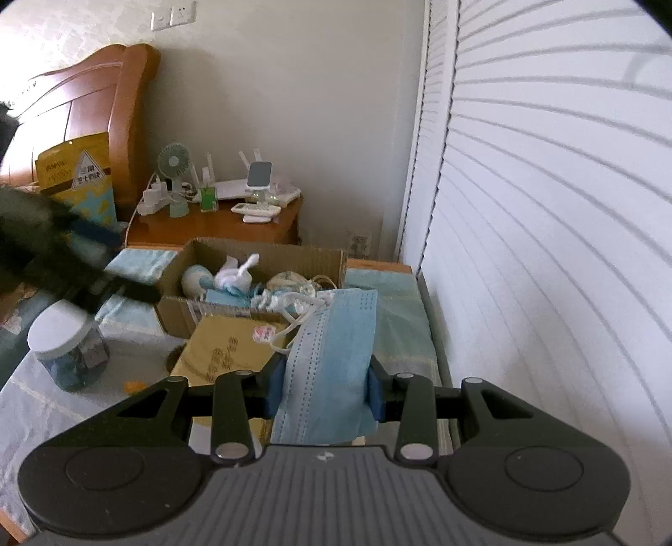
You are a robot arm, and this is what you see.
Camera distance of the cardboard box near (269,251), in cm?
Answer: Depth: 42.7cm.
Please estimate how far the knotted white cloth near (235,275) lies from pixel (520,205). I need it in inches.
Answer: Around 13.2in.
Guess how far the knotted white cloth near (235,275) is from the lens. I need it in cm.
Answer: Its depth is about 39.4cm.
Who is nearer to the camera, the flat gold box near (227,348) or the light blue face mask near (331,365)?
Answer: The nearer one is the light blue face mask.
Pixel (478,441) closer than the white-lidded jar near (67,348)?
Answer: yes
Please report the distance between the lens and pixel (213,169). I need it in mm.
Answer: About 975mm.
